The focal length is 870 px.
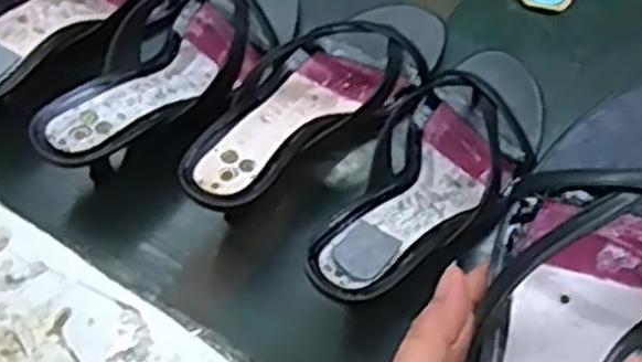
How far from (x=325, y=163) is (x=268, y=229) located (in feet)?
0.216

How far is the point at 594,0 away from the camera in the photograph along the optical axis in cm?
70.1

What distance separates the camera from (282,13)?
0.667m

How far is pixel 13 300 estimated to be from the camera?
53.1 centimetres

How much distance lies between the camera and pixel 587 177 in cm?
37.6

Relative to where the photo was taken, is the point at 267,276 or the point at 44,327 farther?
the point at 267,276

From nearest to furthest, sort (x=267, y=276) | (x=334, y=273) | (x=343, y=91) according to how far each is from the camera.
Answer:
(x=334, y=273), (x=267, y=276), (x=343, y=91)

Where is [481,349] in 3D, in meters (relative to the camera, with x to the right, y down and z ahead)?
(0.067, 0.069, 0.362)

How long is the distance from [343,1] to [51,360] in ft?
1.155

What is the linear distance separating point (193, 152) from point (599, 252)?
0.847 ft

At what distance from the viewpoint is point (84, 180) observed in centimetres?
60.3

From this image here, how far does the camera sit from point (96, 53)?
605 mm

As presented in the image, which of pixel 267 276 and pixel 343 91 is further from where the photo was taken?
pixel 343 91

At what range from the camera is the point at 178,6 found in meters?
0.670

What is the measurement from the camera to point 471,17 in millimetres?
682

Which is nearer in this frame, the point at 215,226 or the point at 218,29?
the point at 215,226

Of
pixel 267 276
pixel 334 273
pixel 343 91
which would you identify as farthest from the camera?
pixel 343 91

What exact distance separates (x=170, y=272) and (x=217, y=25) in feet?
0.697

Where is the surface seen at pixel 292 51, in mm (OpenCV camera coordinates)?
(-21, -96, 644)

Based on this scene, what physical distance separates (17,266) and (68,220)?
0.212ft

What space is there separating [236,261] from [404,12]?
241mm

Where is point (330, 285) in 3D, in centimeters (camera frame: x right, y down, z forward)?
(0.5, 5.9, 49.6)

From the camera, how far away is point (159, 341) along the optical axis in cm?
51.3
